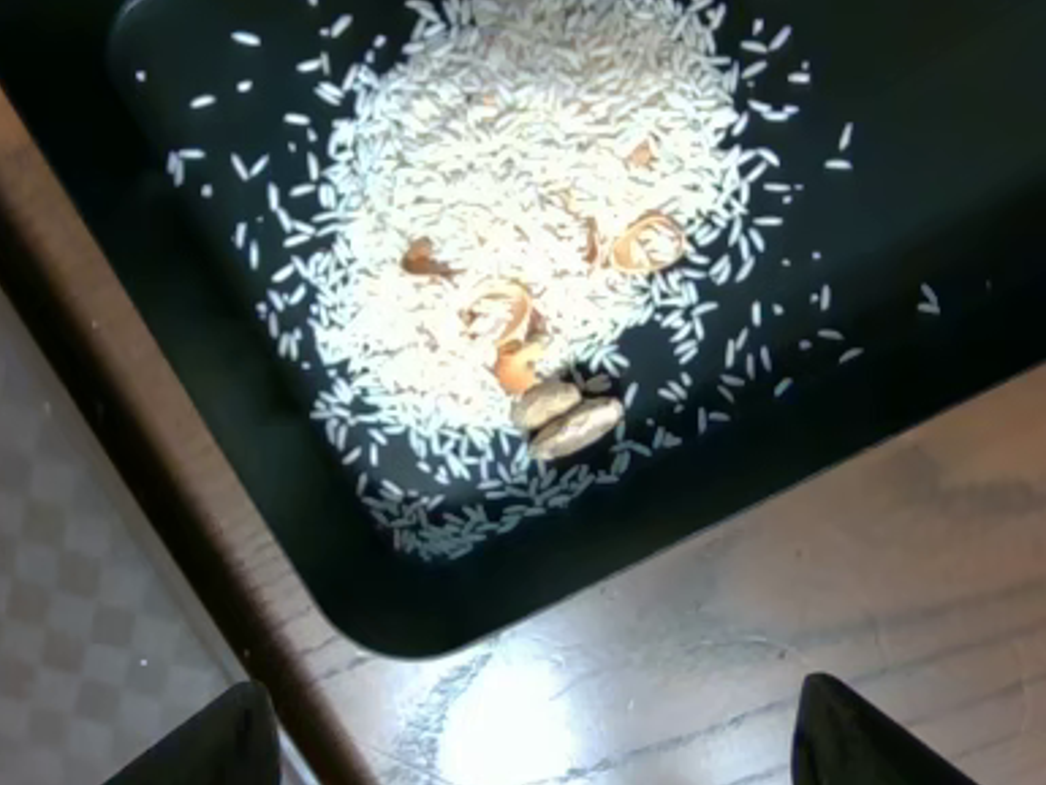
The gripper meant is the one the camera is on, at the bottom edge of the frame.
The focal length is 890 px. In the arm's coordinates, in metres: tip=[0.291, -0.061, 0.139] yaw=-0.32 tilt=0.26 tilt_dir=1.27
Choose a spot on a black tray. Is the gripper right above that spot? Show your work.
Black tray: at (1020, 52)
Spot straight below the gripper: (524, 470)
Gap right in the picture ≈ 0.123 m
Gap up in the picture ≈ 0.107 m
Picture right, in the arm's axes = (cos(yaw), sin(yaw)) = (cos(-0.32), sin(-0.32)) = (0.949, -0.315)
Picture up, in the arm's axes = (-sin(yaw), cos(yaw)) = (0.315, 0.949)
Move = gap right · picture right + gap up · picture up = 0.123 · (0.949, -0.315) + 0.107 · (0.315, 0.949) = (0.150, 0.063) m
Target = tip + move = (0.291, -0.061) + (0.150, 0.063) = (0.441, 0.002) m
Distance to move = √(0.150² + 0.063²) = 0.163 m
Lined up (within 0.02 m)? 0.163 ≥ 0.02, so no
